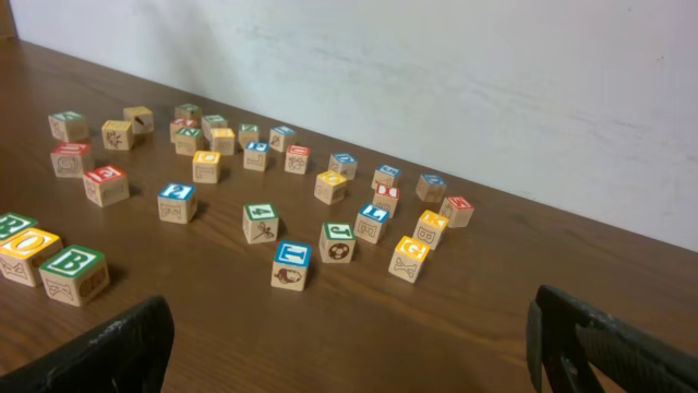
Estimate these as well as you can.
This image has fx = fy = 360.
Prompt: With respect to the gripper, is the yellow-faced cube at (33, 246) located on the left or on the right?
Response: Left.

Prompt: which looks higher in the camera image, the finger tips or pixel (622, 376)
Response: The finger tips.

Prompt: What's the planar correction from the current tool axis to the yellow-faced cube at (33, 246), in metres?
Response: Left by 0.244 m / down by 0.078 m.

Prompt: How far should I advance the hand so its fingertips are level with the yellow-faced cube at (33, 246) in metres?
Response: ~0.158 m.

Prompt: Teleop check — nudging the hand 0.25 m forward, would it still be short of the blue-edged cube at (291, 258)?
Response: No.

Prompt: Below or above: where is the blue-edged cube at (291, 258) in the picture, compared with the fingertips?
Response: Above.

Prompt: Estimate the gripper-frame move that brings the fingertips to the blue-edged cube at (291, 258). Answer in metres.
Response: Left by 0.049 m / down by 0.111 m / forward by 0.191 m.

